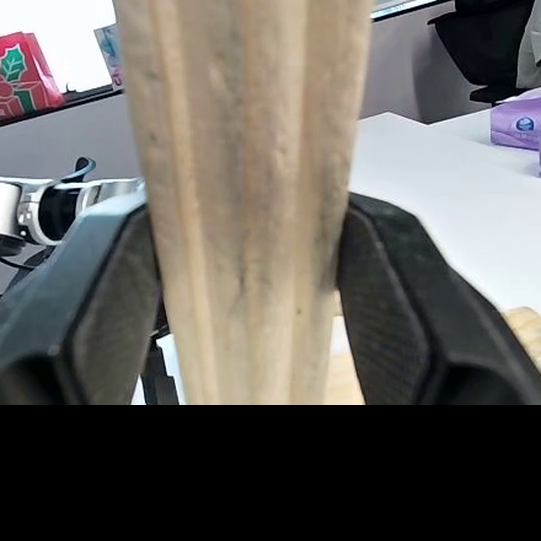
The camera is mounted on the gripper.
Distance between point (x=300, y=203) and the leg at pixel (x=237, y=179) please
1.4 cm
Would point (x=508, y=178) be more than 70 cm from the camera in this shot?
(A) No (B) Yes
A
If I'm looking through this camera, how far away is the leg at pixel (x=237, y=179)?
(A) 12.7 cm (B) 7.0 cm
B
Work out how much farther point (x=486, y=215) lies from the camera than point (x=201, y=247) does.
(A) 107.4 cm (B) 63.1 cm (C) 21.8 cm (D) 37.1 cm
D
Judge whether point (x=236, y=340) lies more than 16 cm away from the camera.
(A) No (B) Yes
A
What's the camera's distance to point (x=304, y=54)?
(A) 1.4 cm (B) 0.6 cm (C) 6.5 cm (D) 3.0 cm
C
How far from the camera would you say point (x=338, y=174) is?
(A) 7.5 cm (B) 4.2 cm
A
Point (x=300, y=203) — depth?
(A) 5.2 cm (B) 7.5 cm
B
